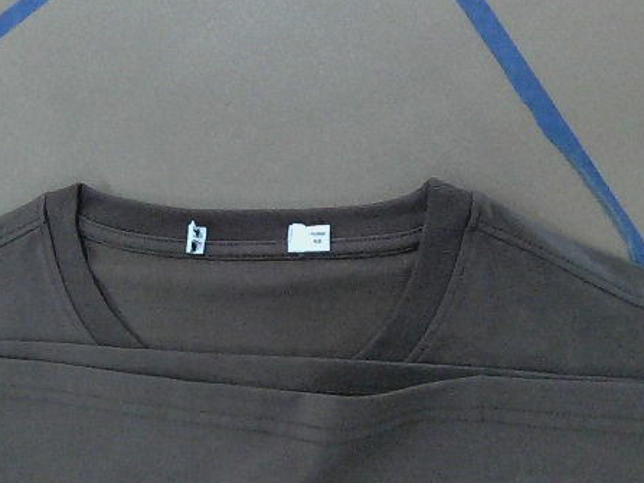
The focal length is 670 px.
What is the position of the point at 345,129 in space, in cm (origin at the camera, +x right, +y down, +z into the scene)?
(1.0, -5.1, 30.3)

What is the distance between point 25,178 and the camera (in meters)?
0.326

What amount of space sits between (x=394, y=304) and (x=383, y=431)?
0.057 metres

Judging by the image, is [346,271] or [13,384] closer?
[346,271]

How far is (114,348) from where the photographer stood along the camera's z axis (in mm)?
318

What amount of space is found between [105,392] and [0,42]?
0.185 meters

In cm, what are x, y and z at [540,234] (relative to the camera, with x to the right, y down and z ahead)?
(9.3, -0.3, 29.1)

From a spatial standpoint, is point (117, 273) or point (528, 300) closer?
point (528, 300)

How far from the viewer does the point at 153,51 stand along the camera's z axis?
0.317 metres

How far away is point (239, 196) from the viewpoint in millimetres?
310

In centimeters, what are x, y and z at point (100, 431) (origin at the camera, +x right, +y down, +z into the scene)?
(-10.9, 9.3, 31.9)

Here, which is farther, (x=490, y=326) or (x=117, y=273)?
(x=117, y=273)

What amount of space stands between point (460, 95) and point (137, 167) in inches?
6.03

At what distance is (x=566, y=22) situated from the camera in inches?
11.40

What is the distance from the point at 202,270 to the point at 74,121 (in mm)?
99

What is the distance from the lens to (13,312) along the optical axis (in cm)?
32.6

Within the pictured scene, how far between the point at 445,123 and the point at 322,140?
2.16 inches

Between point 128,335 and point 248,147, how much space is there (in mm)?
107

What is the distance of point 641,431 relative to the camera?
283mm

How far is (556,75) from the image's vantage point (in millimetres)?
290

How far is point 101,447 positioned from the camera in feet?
1.045
